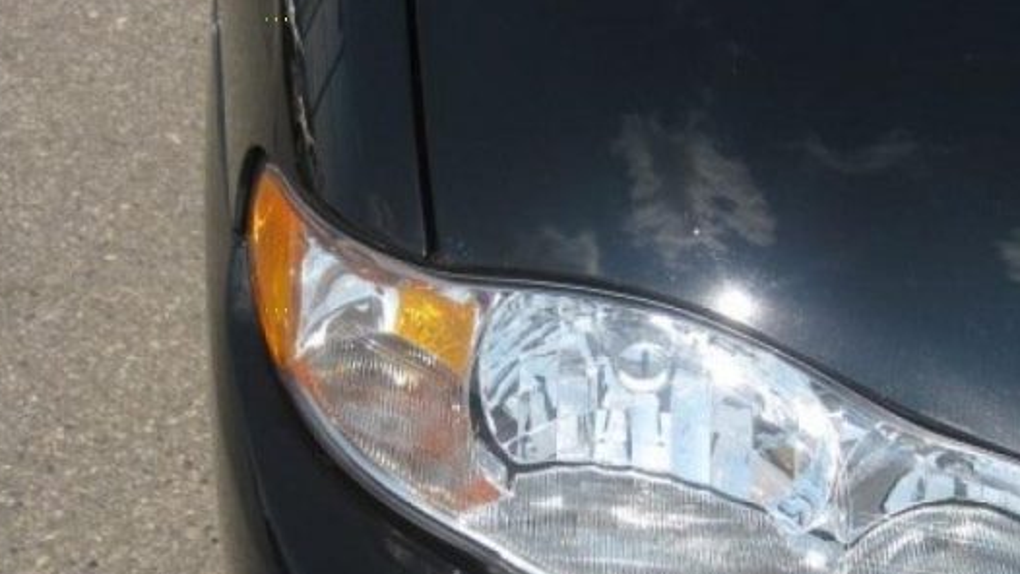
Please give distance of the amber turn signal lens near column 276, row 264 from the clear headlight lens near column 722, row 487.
Around 0.29 meters.
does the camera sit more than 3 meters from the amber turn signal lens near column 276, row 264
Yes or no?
No.
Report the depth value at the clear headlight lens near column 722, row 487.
Around 1.43 meters.
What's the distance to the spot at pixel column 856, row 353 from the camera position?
Around 1.41 meters.
